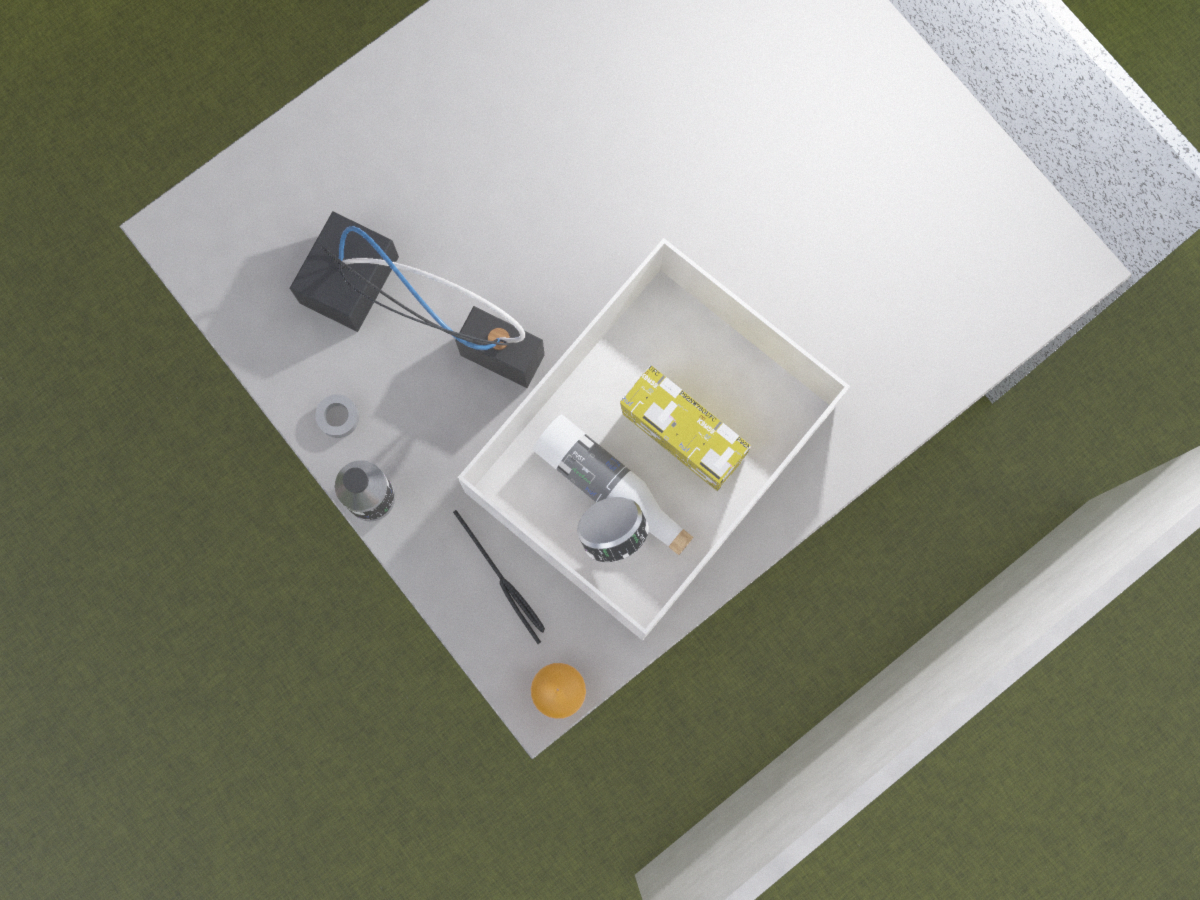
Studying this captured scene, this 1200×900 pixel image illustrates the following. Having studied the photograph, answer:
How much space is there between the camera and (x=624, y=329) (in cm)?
211.1

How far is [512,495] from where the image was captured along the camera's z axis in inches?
81.49

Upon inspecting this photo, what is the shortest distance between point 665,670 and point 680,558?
794 mm

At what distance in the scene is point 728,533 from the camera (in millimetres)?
1944

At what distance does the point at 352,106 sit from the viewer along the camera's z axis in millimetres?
2169

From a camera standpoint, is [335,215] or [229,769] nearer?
[335,215]

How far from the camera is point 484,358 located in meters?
2.044

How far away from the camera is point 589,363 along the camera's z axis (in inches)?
82.77

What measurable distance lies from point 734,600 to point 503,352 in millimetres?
974

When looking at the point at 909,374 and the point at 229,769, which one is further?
the point at 229,769

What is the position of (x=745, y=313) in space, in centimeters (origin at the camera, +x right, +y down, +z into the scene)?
(18.5, -17.3, 201.7)

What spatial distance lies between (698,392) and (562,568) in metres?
0.307

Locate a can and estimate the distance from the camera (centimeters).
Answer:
[612,529], 195.2 centimeters

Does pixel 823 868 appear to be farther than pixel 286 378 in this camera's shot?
Yes

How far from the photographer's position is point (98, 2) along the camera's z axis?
9.953ft

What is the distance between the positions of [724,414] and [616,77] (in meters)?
0.493

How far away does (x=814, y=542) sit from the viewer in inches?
112.30

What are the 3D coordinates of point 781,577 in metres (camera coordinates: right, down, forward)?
(0.324, 0.228, 2.841)
